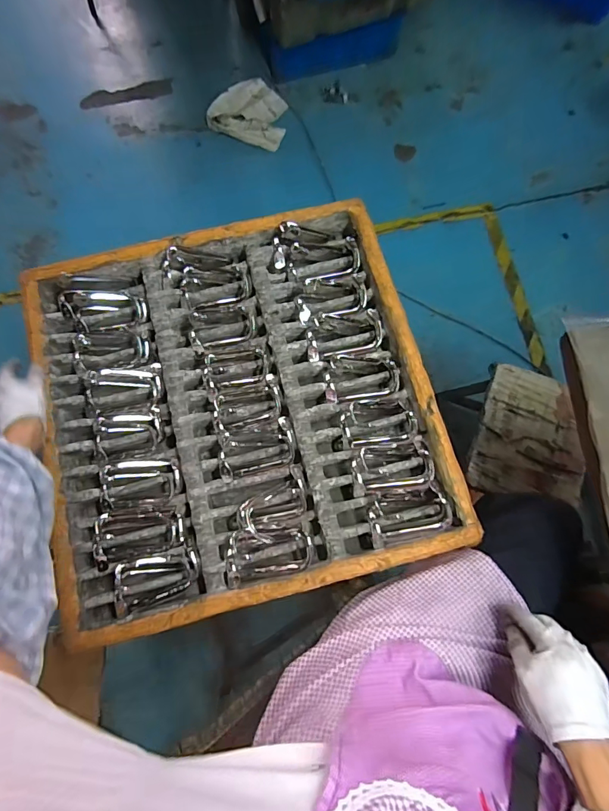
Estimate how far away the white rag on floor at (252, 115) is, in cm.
156.4
